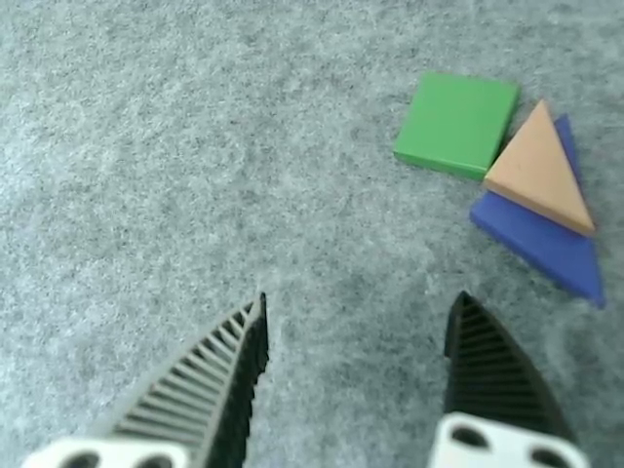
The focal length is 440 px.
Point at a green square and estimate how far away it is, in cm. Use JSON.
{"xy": [455, 124], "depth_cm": 16.3}
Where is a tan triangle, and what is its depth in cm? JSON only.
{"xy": [531, 175], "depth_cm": 14.2}
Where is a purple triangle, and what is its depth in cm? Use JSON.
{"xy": [564, 253], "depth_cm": 13.8}
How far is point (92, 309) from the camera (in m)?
0.193
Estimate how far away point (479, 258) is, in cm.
15.1
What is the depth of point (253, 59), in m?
0.213
